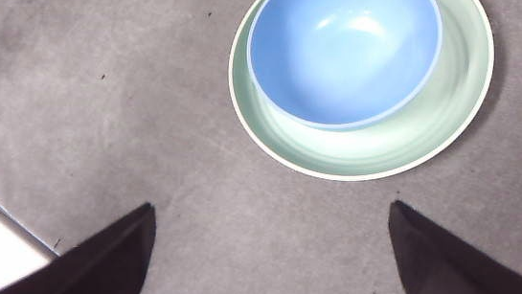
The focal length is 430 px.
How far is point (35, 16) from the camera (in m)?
0.48
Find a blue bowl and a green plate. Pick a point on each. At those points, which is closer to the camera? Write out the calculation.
Blue bowl: at (344, 41), depth ≈ 37.5 cm
Green plate: at (386, 147), depth ≈ 32.3 cm
Comparison: 32.3 < 37.5
Closer to the camera: green plate
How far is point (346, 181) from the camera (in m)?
0.33
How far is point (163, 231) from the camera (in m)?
0.35
